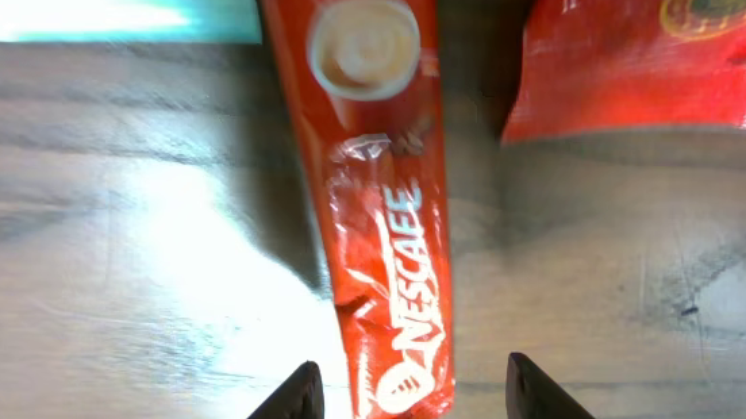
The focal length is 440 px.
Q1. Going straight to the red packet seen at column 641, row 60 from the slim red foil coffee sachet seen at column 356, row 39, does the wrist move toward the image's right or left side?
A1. Right

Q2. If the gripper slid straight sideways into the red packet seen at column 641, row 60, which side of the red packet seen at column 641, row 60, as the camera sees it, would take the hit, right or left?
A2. Left

